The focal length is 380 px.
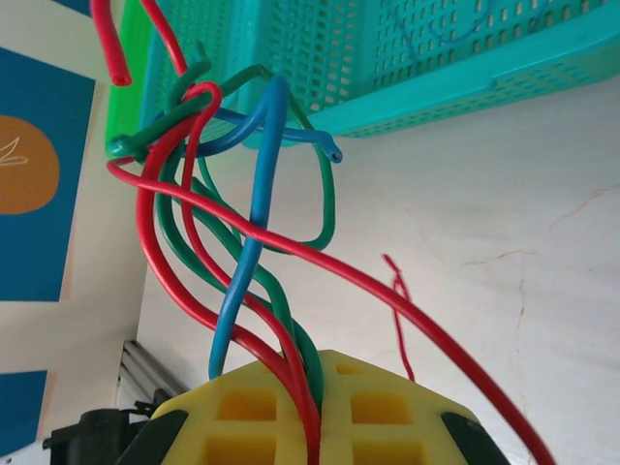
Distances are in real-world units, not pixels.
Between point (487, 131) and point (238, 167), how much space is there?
1.074ft

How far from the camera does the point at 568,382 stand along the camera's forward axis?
0.20 m

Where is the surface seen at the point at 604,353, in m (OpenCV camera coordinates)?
(0.150, 0.061, 0.191)

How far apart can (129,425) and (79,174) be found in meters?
0.46

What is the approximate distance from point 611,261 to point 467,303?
0.267ft

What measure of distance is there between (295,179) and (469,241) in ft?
0.67

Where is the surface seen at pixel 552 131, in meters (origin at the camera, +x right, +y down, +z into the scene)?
(0.144, -0.060, 0.221)

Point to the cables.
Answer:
(255,245)

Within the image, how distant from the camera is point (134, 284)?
0.76 metres

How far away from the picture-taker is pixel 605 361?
19.0 centimetres

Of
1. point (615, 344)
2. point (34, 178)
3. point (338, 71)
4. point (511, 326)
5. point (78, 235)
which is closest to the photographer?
point (615, 344)

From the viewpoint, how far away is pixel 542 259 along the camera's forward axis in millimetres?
217

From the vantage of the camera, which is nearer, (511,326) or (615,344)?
(615,344)

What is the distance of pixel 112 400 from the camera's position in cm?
74.6

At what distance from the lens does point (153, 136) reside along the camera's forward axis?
0.246 ft

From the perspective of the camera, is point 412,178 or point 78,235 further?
point 78,235

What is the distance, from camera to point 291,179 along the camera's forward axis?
411 mm

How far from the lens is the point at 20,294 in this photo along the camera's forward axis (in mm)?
641
